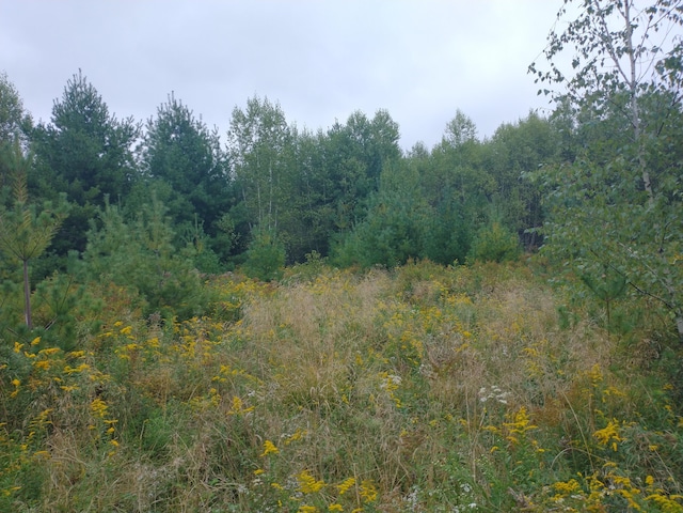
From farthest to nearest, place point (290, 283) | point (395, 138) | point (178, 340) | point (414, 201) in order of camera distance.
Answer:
point (395, 138), point (414, 201), point (290, 283), point (178, 340)

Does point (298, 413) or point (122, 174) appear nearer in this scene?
point (298, 413)

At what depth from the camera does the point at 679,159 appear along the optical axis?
4078 mm

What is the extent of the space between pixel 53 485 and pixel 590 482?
3320 millimetres

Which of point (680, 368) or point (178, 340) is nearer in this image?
point (680, 368)

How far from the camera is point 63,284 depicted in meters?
4.63

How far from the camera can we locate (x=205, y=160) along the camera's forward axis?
21.7 metres

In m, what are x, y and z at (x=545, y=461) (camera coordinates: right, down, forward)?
(1.32, 1.32, 3.18)

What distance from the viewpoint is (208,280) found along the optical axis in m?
10.4

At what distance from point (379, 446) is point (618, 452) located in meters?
1.56

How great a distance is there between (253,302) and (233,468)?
4.31m

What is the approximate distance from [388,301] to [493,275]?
326 centimetres

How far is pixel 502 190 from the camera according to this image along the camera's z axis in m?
31.6

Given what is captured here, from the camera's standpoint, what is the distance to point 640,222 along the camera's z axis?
154 inches

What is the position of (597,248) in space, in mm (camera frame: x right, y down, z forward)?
(2106, -66, 4043)

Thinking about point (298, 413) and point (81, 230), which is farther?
point (81, 230)

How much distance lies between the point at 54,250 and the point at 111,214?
5.14 metres

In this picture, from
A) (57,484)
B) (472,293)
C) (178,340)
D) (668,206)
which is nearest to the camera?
(57,484)

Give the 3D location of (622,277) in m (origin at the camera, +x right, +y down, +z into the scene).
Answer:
(2.49, 0.18, 4.34)

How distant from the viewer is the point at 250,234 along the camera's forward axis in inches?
914

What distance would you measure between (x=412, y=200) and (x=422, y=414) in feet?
39.1

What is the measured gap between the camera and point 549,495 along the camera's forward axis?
273cm

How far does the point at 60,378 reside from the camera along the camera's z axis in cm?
405
